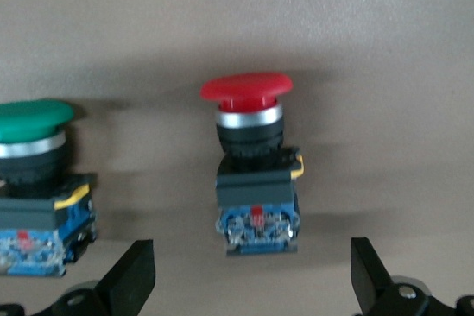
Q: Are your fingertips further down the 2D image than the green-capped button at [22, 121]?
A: yes
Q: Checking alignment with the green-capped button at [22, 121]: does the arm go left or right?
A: left
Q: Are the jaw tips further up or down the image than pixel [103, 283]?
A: up
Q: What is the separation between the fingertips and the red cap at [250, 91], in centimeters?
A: 7.7 cm
